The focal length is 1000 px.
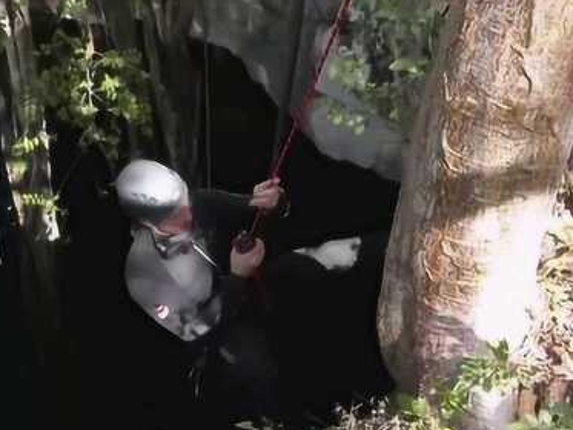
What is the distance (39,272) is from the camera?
5.16 meters

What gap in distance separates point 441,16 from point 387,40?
0.36 meters

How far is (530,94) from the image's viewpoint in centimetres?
221

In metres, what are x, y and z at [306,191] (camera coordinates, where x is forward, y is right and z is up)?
(4.77, 0.09, 0.11)

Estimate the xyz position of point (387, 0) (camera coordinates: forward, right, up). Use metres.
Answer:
(3.23, 0.33, 0.69)

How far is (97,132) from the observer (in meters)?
4.46

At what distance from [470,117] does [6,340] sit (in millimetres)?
3908

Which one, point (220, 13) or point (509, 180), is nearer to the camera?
point (509, 180)

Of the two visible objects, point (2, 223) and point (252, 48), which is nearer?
point (252, 48)

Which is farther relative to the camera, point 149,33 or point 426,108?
point 149,33

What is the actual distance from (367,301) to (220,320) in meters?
0.67

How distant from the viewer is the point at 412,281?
267 cm

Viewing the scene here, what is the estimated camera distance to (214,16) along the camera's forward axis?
416 cm

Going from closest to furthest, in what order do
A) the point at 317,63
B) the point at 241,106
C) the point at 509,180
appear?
the point at 509,180, the point at 317,63, the point at 241,106

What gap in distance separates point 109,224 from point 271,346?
1672mm

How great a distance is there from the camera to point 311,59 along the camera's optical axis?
158 inches

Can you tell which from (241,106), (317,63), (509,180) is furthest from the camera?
(241,106)

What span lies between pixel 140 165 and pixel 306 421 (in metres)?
1.34

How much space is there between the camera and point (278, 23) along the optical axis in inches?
162

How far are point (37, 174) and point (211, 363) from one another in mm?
1383

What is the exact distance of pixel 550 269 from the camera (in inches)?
122

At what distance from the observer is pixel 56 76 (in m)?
4.33

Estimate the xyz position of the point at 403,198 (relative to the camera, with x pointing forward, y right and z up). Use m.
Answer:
(2.63, 0.30, 0.04)
